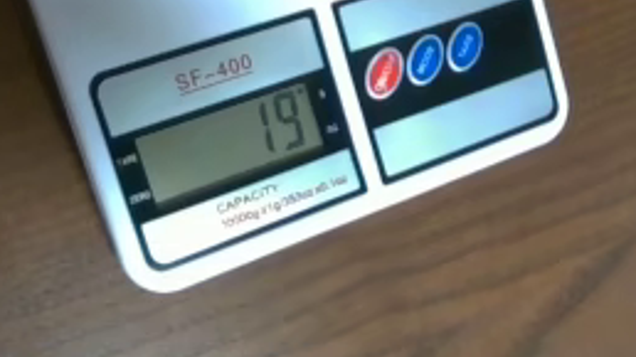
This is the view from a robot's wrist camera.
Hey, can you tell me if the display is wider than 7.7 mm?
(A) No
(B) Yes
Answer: B
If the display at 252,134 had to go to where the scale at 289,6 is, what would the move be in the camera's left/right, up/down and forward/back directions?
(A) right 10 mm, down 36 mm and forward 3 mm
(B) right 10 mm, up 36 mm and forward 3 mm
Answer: B
